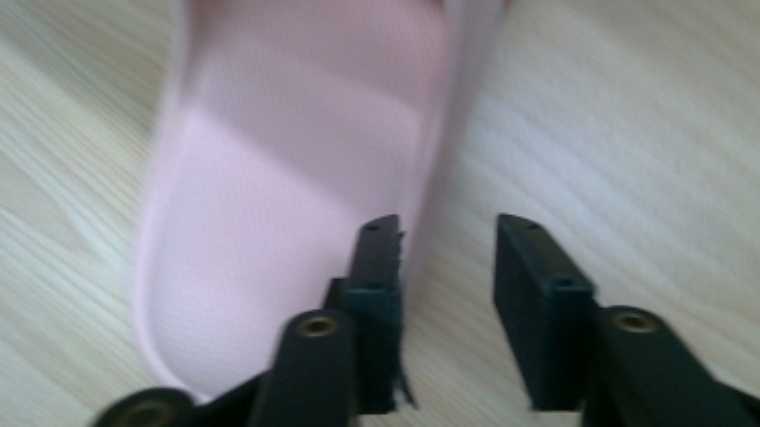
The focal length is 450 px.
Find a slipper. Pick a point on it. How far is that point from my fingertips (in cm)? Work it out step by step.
Where the fingertips would meet: at (445, 244), depth ≈ 11.2 cm
Slipper: at (327, 58), depth ≈ 17.5 cm
Ahead = object depth - fingertip depth = 17.5 - 11.2 = 6.3 cm
Right of the fingertips ≈ -4.1 cm
Down from the fingertips ≈ -6.9 cm
Straight-line distance = √(ahead² + right² + down²) = √(6.3² + (-4.1)² + (-6.9)²) = 10.2 cm
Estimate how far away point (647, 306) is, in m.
0.171
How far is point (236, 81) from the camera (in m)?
0.171
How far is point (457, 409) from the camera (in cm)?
16.0
